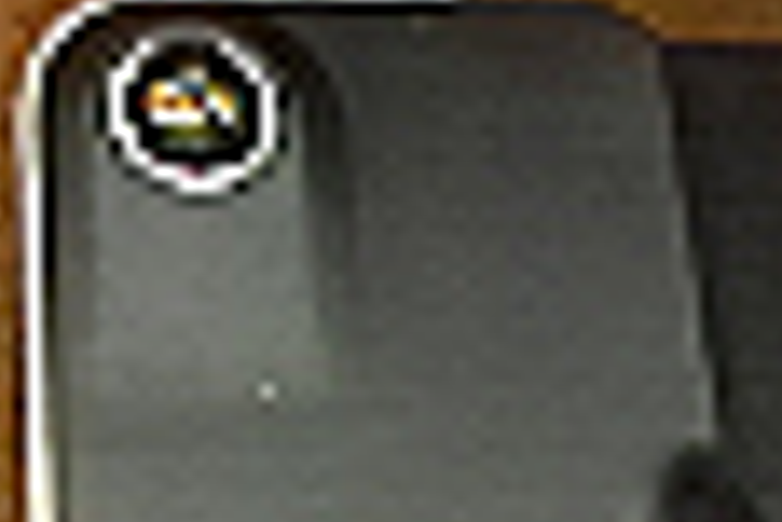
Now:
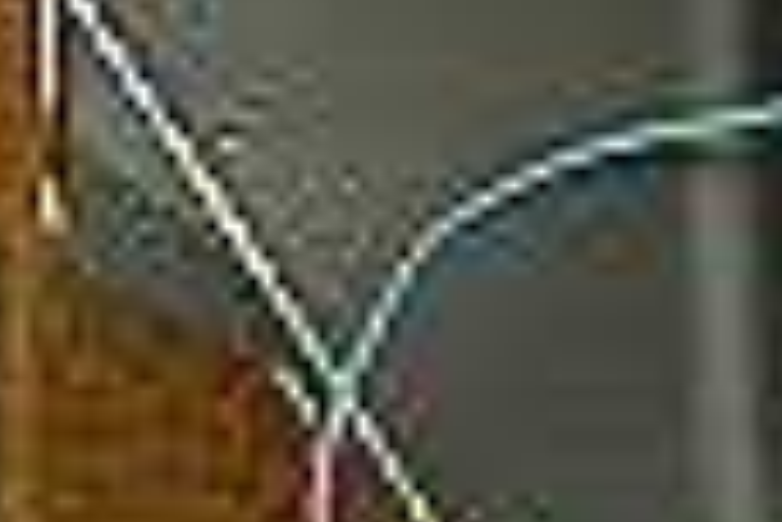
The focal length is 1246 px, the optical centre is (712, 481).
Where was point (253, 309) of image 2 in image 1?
out of view
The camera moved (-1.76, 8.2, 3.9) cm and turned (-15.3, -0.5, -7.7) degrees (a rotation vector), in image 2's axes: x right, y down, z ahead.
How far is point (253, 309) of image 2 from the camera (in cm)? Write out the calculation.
In image 1: out of view, so can't triangulate
Depth ≈ 38.8 cm
